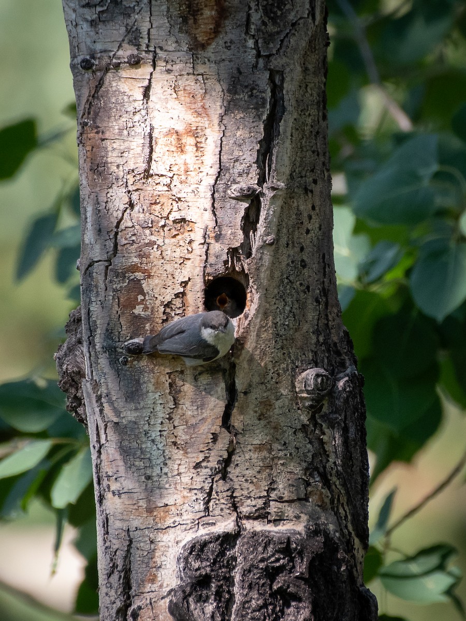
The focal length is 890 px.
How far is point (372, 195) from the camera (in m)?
1.097
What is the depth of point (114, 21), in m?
0.796
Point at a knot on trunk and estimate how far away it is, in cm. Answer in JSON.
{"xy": [72, 367], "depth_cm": 84.7}
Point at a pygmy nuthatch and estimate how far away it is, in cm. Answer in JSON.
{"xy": [190, 338], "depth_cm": 73.8}
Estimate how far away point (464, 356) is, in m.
1.137
